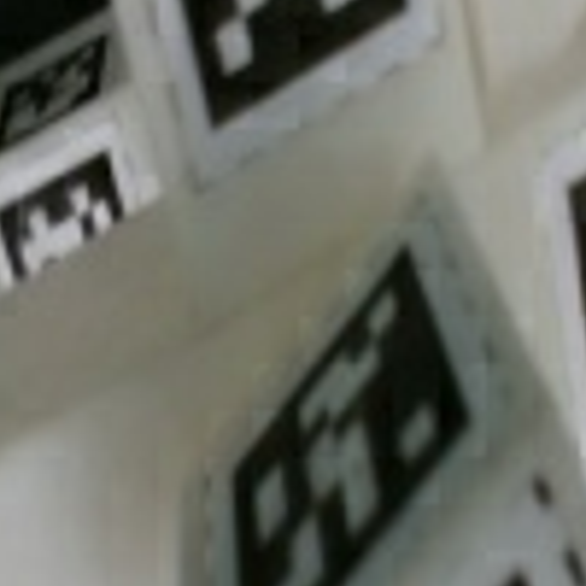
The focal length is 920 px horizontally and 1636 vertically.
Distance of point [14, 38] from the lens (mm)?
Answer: About 186 mm
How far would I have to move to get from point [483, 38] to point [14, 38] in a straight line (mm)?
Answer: About 116 mm
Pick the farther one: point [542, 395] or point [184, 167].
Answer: Point [184, 167]
